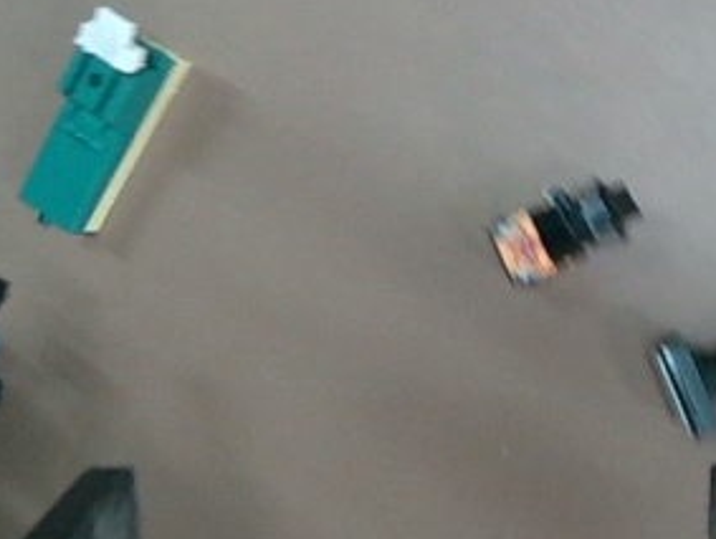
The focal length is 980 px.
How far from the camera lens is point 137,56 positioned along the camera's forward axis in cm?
56.0

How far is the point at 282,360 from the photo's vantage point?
59.7 cm

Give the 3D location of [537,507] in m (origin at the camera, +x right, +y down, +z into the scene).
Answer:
(0.101, 0.131, 0.558)

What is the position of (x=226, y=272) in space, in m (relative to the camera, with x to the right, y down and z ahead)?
(-0.077, 0.000, 0.603)

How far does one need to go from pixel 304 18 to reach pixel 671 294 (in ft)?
0.867

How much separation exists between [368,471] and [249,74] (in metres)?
0.243

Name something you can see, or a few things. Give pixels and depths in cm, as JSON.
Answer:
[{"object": "switch", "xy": [107, 137], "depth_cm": 58.3}]

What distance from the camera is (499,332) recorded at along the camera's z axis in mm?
555

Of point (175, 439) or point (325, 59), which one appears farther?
point (175, 439)

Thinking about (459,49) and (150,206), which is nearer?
(459,49)

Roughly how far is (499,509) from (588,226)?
171 millimetres

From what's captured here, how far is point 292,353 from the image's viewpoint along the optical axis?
23.41 inches

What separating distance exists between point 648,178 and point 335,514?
265 mm

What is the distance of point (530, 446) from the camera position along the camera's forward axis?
1.823 feet

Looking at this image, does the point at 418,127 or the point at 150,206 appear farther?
the point at 150,206

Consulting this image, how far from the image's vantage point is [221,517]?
0.618m

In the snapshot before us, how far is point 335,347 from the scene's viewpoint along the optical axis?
0.586 meters

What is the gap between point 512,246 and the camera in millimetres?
523
